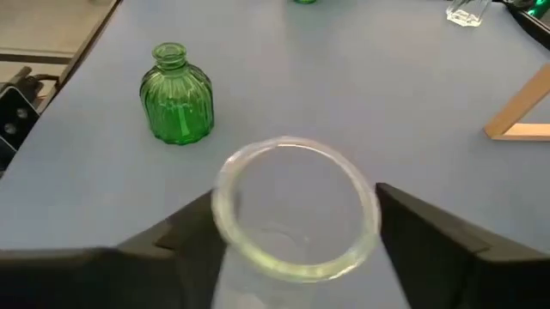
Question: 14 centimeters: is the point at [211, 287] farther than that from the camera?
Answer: No

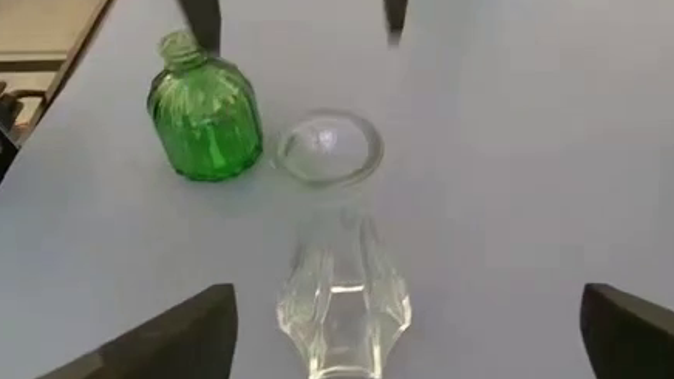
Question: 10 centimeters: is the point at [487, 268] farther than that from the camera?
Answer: Yes

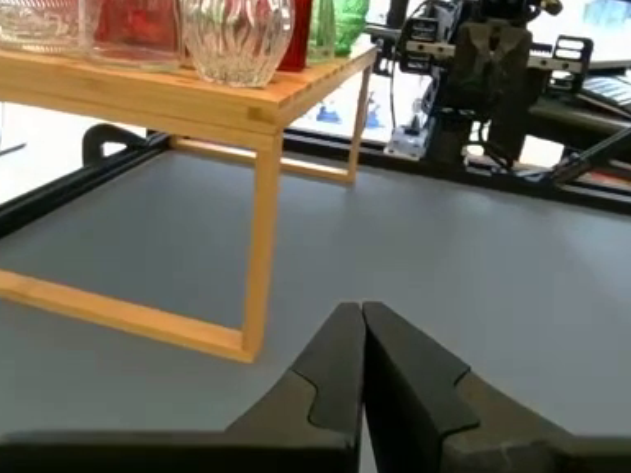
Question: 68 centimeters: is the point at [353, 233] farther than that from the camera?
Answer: No

